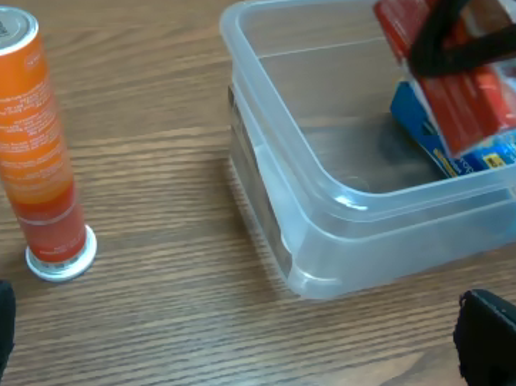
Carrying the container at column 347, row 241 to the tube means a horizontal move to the left in the frame.
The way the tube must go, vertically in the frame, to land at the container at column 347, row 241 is down.
